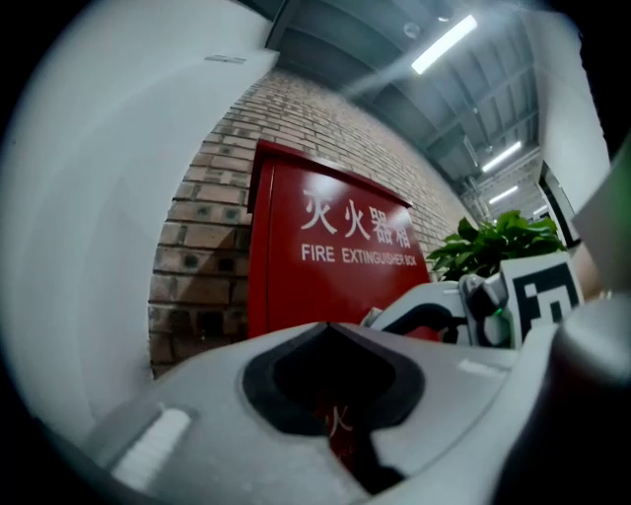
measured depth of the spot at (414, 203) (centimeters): 87.6
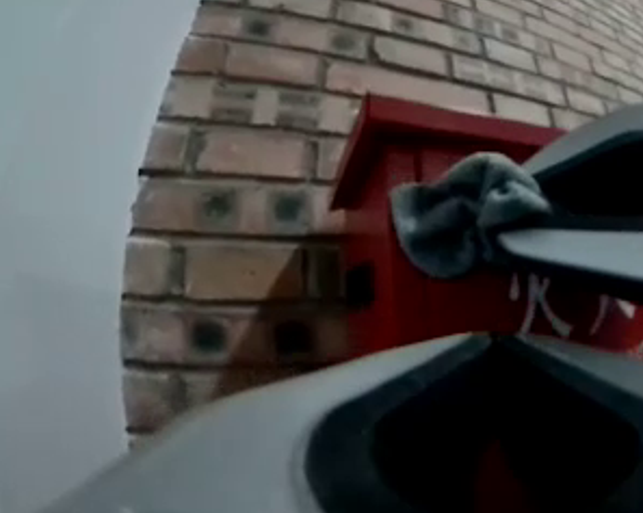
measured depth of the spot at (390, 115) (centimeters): 14.3
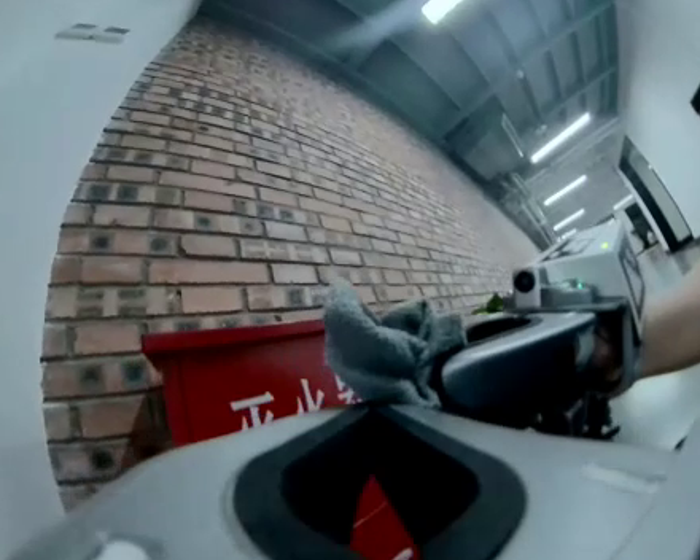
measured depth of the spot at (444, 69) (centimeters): 186.4
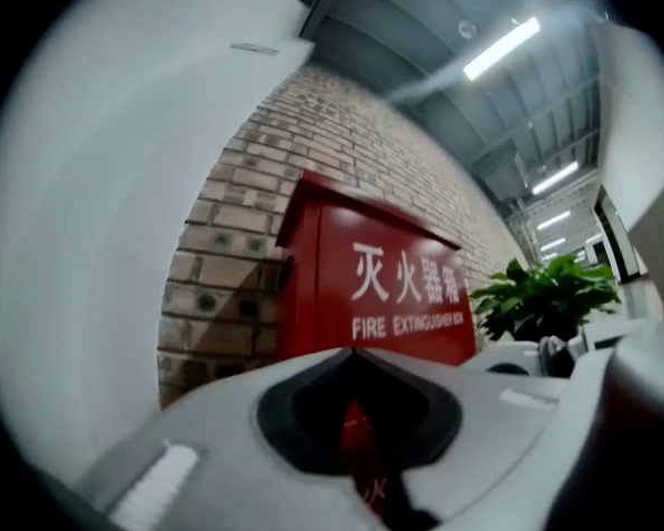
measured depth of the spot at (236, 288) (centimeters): 28.9
